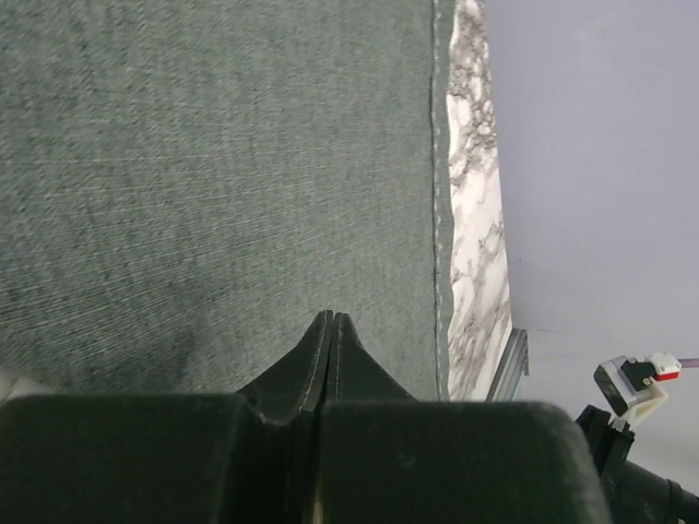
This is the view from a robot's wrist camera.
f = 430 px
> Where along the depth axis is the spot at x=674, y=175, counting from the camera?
0.427 m
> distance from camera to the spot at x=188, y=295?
0.151 m
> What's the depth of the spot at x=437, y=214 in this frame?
0.329 m
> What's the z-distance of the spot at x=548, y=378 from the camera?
0.659 m
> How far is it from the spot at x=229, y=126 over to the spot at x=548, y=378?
0.650 m
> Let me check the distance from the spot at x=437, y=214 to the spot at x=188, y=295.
0.222 m
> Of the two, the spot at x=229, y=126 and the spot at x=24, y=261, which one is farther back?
the spot at x=229, y=126
